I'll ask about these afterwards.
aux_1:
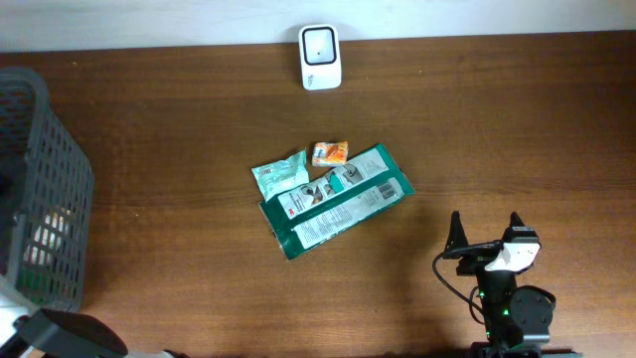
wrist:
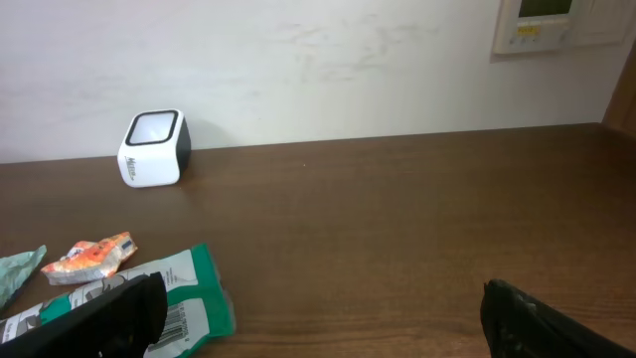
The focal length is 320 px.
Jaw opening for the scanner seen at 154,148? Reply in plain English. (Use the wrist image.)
Something like 11 cm.
